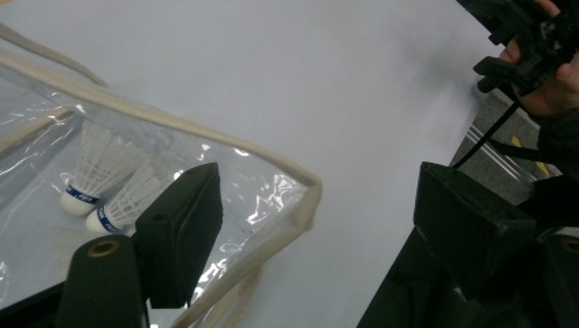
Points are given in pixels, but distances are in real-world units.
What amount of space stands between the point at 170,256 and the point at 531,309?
3.07 inches

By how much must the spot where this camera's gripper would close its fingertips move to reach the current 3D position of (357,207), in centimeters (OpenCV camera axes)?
(7.1, 4.4, 24.3)

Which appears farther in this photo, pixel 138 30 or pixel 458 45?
pixel 458 45

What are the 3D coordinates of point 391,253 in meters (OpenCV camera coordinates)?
(0.119, 0.105, 0.347)

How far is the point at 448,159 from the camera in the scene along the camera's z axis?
1.384 ft

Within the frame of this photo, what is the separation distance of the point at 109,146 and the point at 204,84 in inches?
5.32

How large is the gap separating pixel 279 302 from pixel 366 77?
32.0 cm

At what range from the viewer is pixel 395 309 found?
460 millimetres

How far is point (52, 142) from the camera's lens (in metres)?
0.278

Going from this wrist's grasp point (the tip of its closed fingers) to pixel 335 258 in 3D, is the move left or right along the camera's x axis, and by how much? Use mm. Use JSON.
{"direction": "right", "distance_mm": 40}

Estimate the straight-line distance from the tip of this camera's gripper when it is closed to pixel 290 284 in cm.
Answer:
22.4

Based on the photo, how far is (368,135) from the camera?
39.6cm

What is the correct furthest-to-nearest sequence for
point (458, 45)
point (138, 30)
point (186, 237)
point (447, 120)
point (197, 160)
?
point (458, 45)
point (447, 120)
point (138, 30)
point (197, 160)
point (186, 237)

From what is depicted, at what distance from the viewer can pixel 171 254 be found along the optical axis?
0.066m

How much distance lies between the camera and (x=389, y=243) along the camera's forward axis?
1.153 feet

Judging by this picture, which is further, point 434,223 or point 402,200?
point 402,200

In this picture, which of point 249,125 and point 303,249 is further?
point 249,125

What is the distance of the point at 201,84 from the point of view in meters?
0.347

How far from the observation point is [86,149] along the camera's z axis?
0.250 meters

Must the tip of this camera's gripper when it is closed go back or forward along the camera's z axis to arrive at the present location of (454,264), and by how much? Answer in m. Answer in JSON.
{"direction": "back", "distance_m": 0.035}

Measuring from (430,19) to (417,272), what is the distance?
0.441 meters

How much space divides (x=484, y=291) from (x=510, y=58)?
0.432 m

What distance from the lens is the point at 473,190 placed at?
0.258ft

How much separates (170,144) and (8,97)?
152mm

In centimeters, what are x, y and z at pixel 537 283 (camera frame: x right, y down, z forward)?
(5.1, 2.5, 6.1)

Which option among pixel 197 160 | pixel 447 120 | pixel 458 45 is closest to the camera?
pixel 197 160

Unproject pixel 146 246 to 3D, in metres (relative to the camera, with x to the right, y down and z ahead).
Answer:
(-0.032, 0.018, 0.065)
